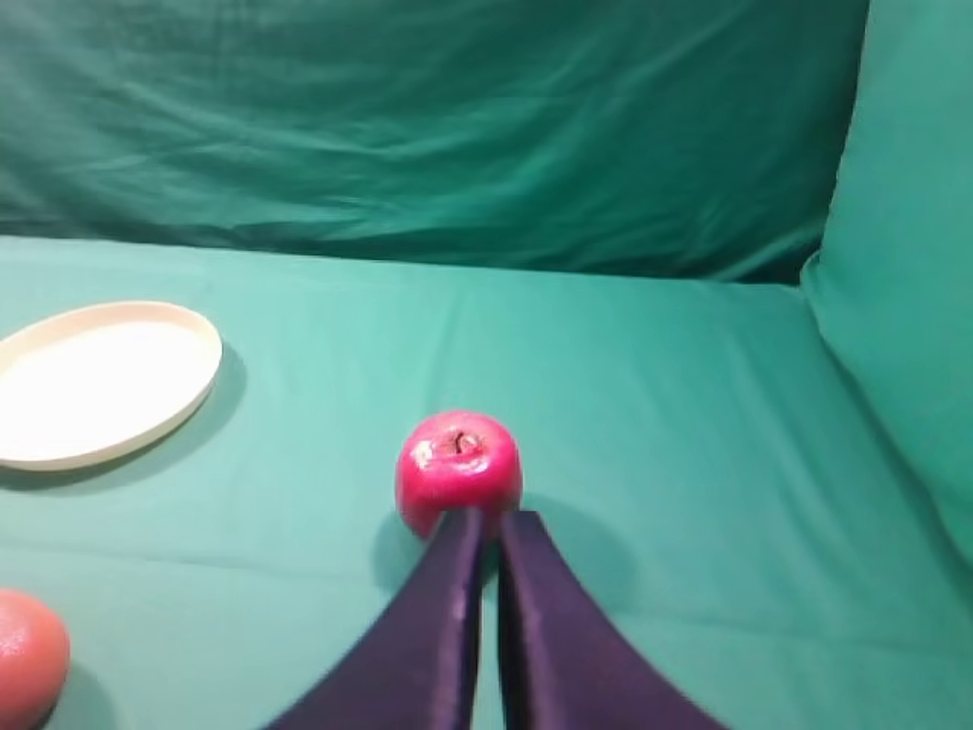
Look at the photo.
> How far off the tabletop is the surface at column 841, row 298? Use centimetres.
It's 2.6 cm up.
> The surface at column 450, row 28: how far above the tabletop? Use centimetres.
It's 19.7 cm up.
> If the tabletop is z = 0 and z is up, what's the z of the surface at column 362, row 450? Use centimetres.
Its height is 0.0 cm.
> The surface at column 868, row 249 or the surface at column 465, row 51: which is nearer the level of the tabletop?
The surface at column 868, row 249 is lower.
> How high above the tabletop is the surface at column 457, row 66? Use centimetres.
It's 16.7 cm up.
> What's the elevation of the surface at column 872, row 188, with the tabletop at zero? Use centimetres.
It's 11.7 cm up.
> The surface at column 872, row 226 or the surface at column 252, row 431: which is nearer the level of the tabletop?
It's the surface at column 252, row 431.
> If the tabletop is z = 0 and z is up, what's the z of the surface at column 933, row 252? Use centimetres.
Its height is 12.0 cm.
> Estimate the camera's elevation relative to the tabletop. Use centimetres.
The camera is at 35.2 cm.
